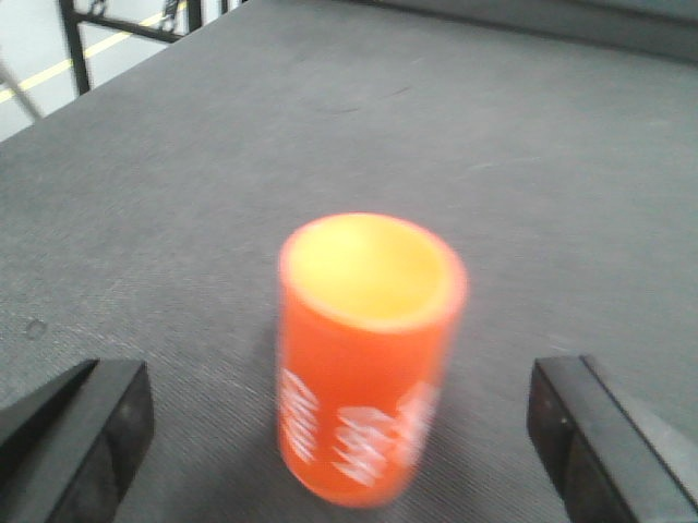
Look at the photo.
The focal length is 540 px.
(1) Range to the orange-red cylinder at (x=365, y=361) in m?
Solution: 0.109
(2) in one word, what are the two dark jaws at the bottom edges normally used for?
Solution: gripping
(3) depth from camera for the surface at (x=263, y=175)
Measure in m.
Solution: 0.286
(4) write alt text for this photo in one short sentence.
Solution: a bright orange cylinder with white markings stands on a dark grey surface between two gripper jaws.
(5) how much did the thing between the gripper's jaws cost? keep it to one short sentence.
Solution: i can't tell its price from the photo.
